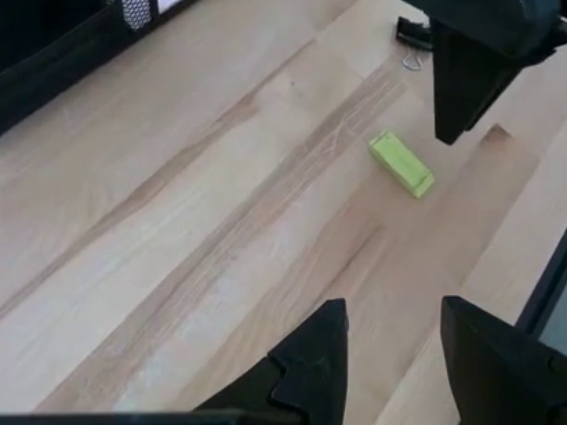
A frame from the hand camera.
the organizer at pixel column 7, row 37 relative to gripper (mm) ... left: 205, then up: 74, then forward: 176
